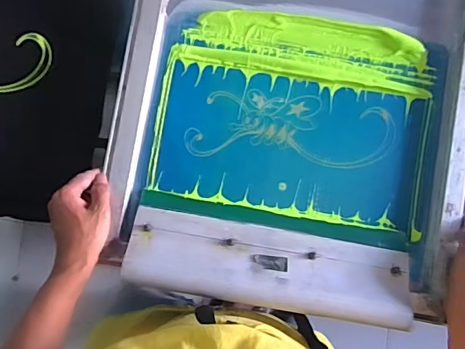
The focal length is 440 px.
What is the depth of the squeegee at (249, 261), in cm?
55.1
